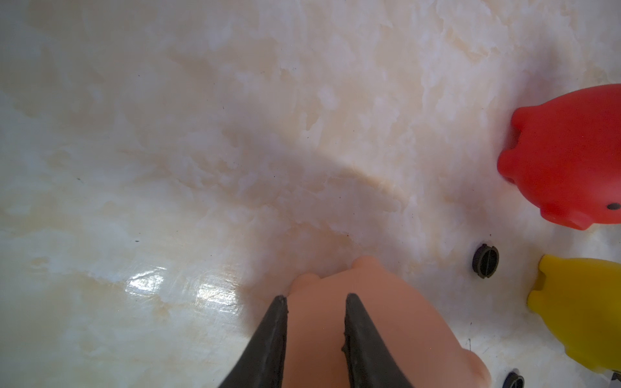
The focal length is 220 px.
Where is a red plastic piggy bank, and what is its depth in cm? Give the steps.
Position in the image: (561, 165)
Edge pixels: (559, 97), (559, 224)
Span in the image = 224 - 97 = 127 px
Real span ≈ 11.0 cm
Depth = focal length · real span / span in the image = 220 · 11.0 / 127 = 19.1 cm
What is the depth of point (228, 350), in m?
0.153
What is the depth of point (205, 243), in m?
0.139
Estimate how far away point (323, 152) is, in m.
0.161
